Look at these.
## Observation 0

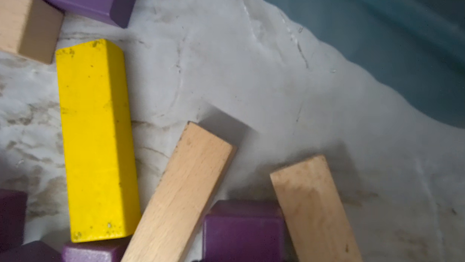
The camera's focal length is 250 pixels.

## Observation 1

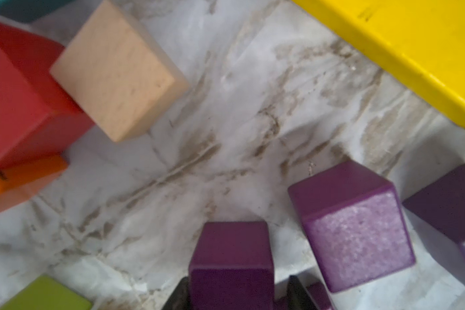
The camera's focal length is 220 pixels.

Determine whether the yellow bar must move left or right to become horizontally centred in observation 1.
left
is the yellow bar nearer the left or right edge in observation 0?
left
